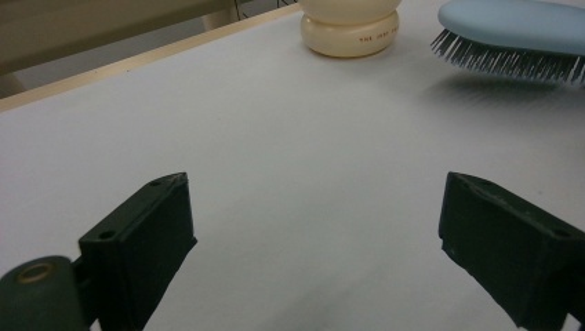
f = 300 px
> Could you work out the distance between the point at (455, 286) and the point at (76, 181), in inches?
roughly 9.7 inches
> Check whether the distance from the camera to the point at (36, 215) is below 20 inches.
yes
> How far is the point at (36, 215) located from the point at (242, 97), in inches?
roughly 6.8 inches
